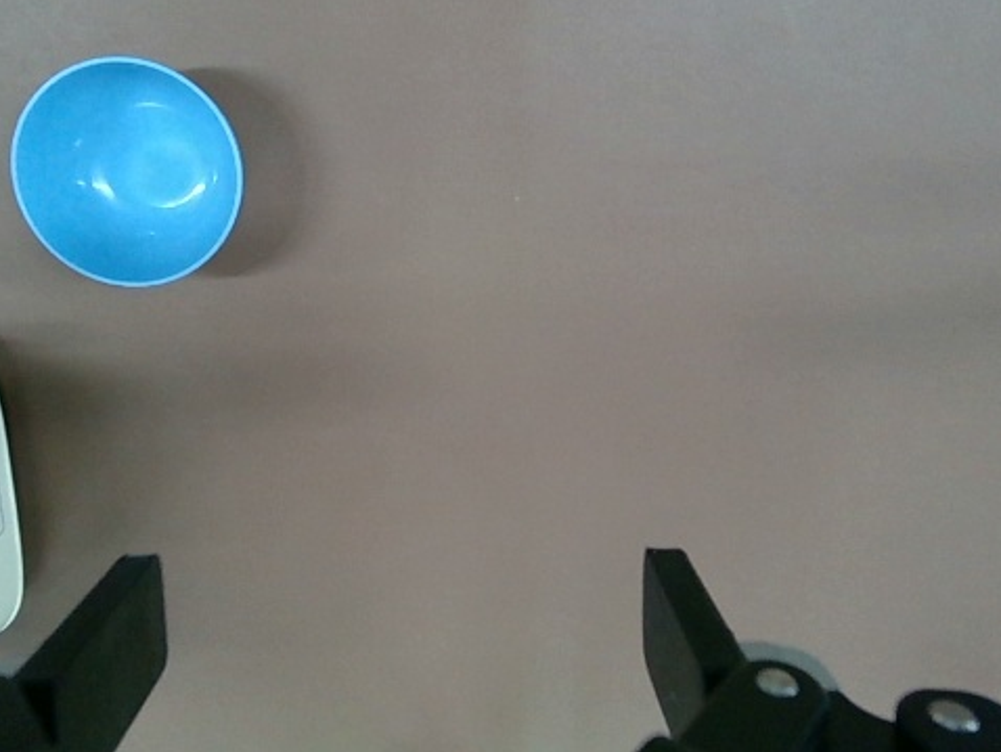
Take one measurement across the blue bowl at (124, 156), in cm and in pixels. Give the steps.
Real span ≈ 13.4 cm
Edge pixels: (126, 57), (126, 285)
Span in pixels = 285 − 57 = 228 px
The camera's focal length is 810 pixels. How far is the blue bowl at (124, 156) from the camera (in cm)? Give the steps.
Distance from the camera = focal length × real span ÷ span in pixels = 810 × 13.4 ÷ 228 = 47.6 cm
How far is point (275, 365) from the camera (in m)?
0.556
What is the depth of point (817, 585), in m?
0.596
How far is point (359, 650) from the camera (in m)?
0.605
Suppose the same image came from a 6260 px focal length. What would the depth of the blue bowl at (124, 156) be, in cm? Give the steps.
Distance from the camera = focal length × real span ÷ span in pixels = 6260 × 13.4 ÷ 228 = 367.9 cm
